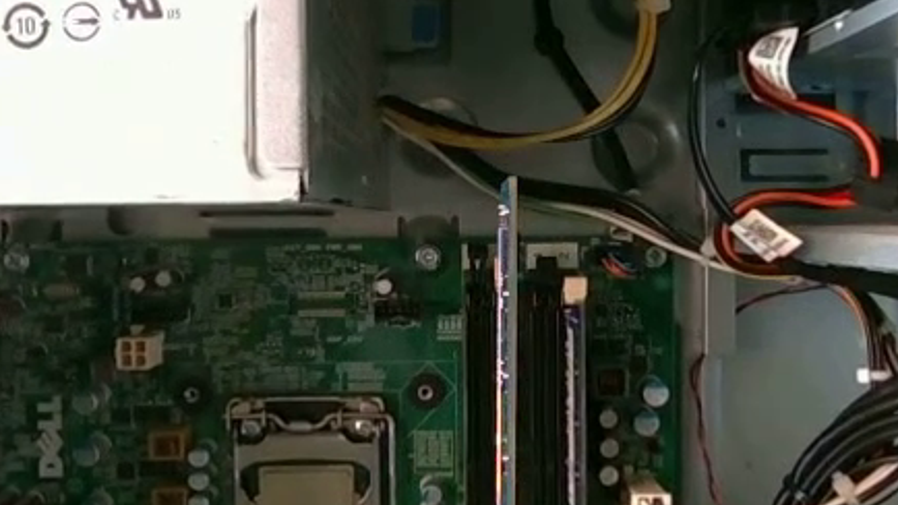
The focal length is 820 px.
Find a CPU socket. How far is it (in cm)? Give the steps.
Position in the image: (311, 454)
Edges: (236, 501), (387, 501)
Span in pixels = 387 - 236 = 151 px
Real span ≈ 4.8 cm
Depth = focal length · real span / span in pixels = 820 · 4.8 / 151 = 26.1 cm
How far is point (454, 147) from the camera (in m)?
0.255
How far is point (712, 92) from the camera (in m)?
0.270
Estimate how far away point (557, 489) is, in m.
0.250
